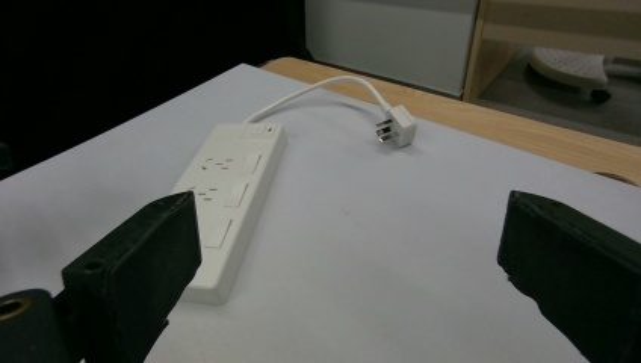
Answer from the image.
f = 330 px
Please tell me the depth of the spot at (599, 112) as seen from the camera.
roughly 134.5 centimeters
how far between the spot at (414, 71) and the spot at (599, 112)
roughly 76.6 centimeters
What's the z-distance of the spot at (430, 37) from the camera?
roughly 135.5 centimeters
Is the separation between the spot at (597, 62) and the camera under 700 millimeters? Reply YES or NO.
NO
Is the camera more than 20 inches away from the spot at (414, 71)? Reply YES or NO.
YES
